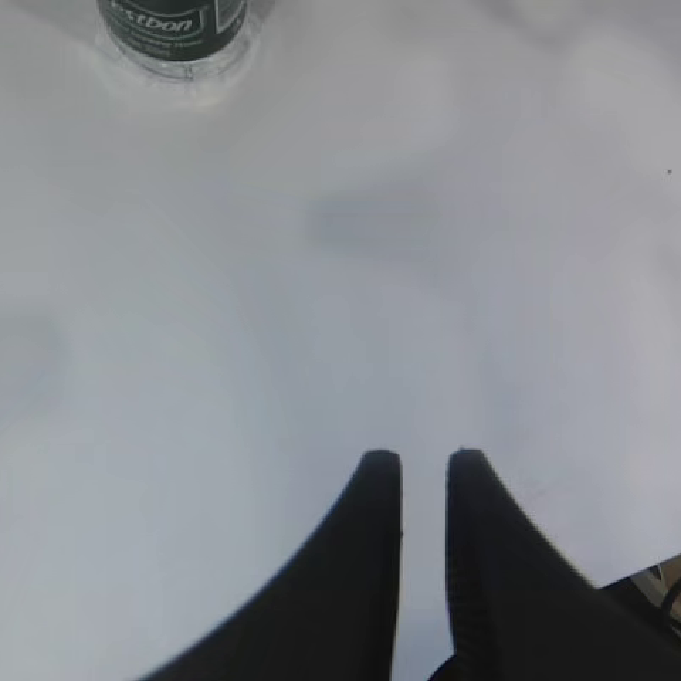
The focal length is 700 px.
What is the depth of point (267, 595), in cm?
7.7
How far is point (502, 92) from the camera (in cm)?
35.0
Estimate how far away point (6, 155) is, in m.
0.295
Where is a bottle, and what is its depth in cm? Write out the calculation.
Pixel: (179, 39)
Edges: (114, 40), (248, 40)
Apparent size = 248 − 114 = 134 px
True size ≈ 5.5 cm
Distance = focal length × true size ÷ apparent size = 700 × 5.5 ÷ 134 = 28.7 cm
